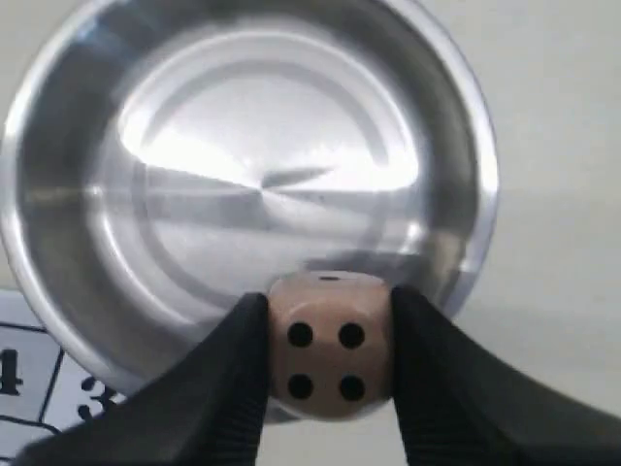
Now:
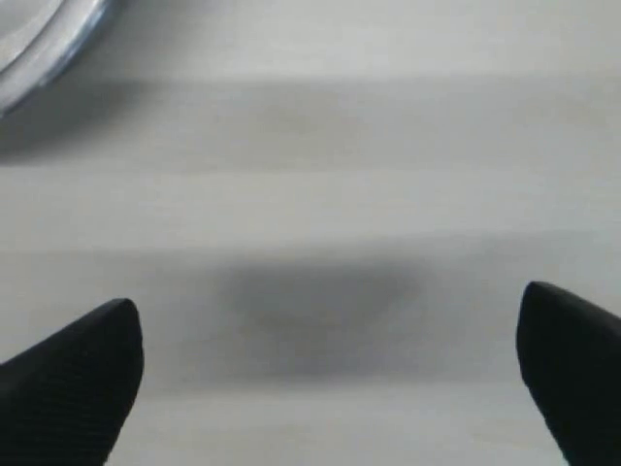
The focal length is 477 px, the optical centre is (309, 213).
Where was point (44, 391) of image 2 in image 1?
on the gripper
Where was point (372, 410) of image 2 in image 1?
out of view
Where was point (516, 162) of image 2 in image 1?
out of view
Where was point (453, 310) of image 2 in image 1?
out of view
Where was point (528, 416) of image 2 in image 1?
out of view
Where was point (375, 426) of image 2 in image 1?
out of view
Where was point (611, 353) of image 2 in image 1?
on the gripper
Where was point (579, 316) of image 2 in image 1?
on the gripper
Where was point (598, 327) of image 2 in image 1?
on the gripper
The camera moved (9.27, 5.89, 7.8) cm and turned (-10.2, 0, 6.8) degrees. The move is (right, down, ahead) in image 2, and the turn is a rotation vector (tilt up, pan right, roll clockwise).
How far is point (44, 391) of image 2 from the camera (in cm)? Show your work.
In image 1: it moves with the camera, so can't triangulate
Depth ≈ 8.3 cm
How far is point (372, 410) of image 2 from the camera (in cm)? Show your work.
In image 1: out of view, so can't triangulate
Depth ≈ 17.9 cm
